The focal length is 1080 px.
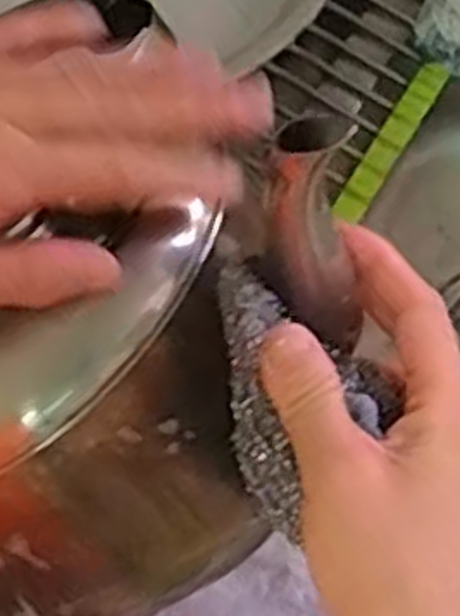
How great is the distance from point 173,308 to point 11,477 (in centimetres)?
7.3

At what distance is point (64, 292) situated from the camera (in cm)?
33.8

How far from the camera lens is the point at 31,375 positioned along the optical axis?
349 mm

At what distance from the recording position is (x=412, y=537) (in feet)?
1.02

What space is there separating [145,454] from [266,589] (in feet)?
0.56

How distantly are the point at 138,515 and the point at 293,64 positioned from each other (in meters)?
0.35

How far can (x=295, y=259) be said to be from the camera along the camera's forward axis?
1.132 feet

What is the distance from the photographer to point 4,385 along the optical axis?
35.1 centimetres

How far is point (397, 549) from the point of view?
1.013 feet

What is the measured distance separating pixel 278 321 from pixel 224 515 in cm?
7.9

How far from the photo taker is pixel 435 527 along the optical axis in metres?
0.32

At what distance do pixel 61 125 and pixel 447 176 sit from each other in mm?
477

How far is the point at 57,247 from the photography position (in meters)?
0.33

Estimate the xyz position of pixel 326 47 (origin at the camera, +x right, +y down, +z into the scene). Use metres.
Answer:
(0.058, -0.157, 0.643)

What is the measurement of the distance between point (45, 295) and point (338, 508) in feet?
0.36

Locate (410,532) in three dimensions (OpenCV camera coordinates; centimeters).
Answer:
(5.2, 6.4, 31.2)

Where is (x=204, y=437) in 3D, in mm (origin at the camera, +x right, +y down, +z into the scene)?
(-8, 43, 364)

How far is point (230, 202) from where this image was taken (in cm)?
36.1
